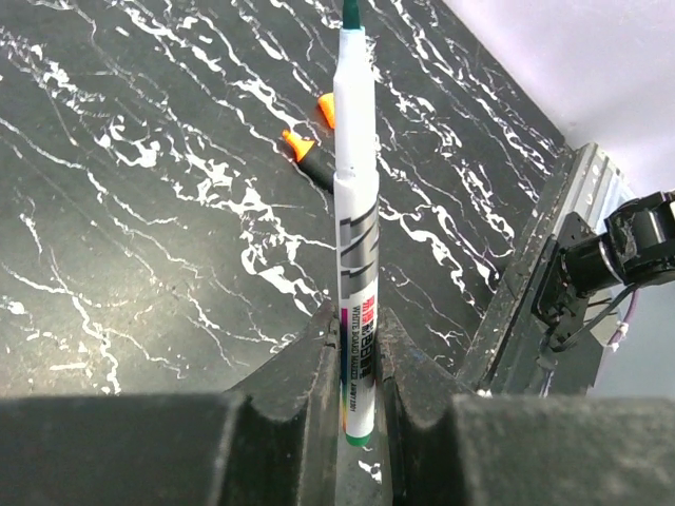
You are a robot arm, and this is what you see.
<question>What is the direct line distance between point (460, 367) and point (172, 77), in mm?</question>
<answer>They're about 359 mm apart.</answer>
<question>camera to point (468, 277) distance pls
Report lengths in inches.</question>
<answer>18.5 in or so.</answer>
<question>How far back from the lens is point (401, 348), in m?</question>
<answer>I'd say 0.101 m.</answer>
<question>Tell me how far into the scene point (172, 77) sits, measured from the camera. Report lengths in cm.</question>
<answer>I'd estimate 38.8 cm.</answer>
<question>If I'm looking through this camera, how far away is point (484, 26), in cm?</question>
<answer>It's about 68.1 cm away.</answer>
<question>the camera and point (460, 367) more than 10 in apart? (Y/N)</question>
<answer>Y.</answer>
